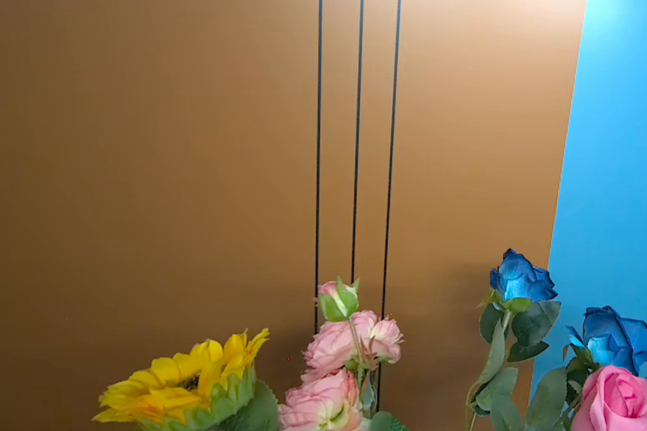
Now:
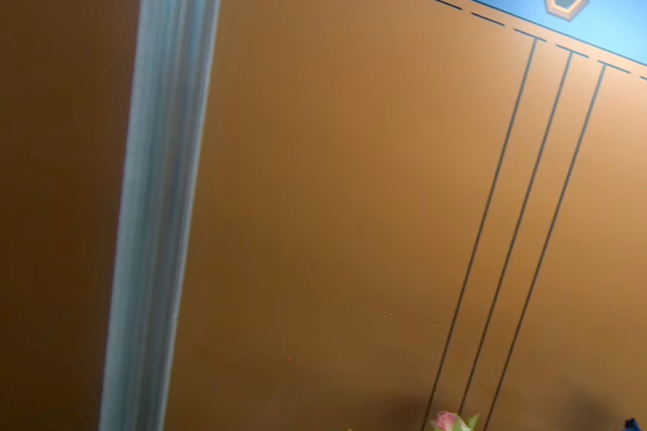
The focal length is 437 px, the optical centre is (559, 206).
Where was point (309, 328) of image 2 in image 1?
[146, 292]
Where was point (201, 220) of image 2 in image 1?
out of view
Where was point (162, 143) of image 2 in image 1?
out of view
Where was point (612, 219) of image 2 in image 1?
[451, 89]
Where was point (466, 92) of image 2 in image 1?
out of view
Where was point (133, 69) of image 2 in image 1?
out of view
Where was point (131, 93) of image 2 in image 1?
out of view
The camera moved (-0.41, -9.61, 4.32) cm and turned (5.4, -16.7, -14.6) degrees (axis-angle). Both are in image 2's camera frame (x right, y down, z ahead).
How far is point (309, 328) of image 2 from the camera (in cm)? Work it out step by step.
Match in image 1: (146, 292)
Lens distortion: small, but non-square pixels can throw off triangulation
Depth: about 51.6 cm
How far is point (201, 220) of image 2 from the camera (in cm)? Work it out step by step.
Match in image 1: out of view, so can't triangulate
Depth: about 49.7 cm
